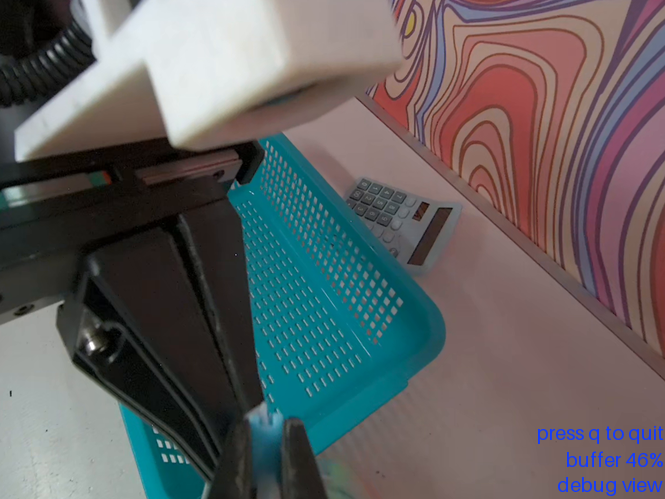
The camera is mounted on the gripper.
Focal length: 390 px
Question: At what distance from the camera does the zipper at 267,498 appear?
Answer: 0.087 m.

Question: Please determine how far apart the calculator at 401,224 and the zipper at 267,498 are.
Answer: 0.445 m.

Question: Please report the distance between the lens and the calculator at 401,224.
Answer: 0.514 m.

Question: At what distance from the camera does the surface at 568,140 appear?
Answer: 0.483 m.

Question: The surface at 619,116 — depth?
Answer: 0.435 m.

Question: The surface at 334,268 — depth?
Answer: 0.447 m.

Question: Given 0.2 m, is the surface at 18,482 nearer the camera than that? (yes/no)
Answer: No.

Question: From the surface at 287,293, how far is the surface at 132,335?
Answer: 0.356 m.

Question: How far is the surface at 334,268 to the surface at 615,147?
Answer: 0.312 m.

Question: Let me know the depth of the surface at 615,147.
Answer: 0.451 m.

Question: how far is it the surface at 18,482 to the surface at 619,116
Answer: 0.674 m.

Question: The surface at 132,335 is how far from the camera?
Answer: 0.096 m.

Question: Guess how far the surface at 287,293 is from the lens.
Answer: 0.452 m.

